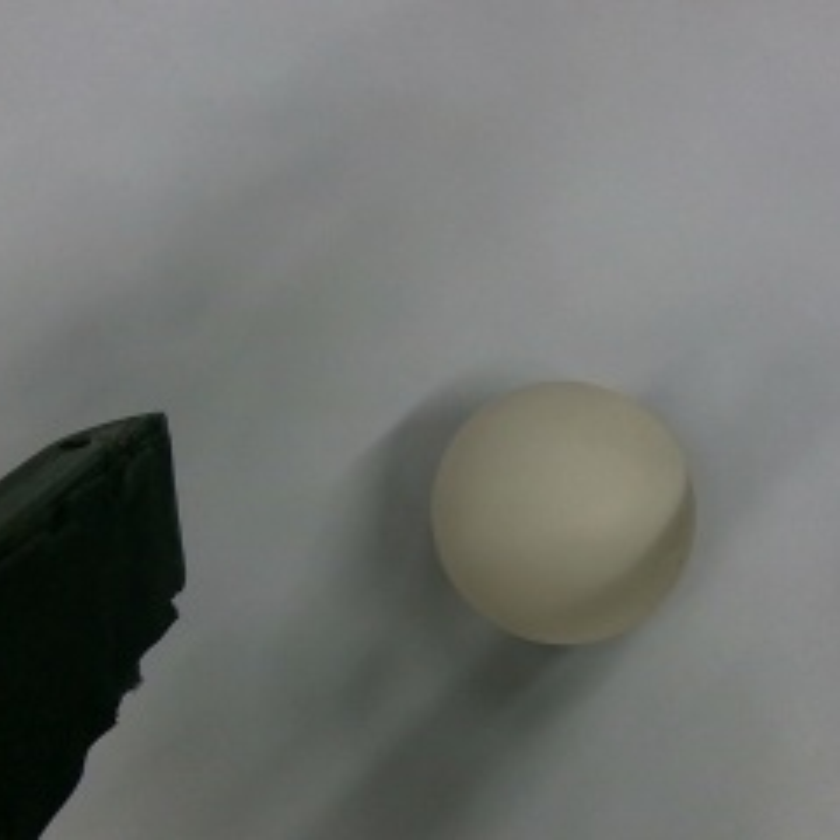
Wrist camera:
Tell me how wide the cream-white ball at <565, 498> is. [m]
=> Maybe 0.038 metres.
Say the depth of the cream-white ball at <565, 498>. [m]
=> Roughly 0.102 metres from the viewpoint.
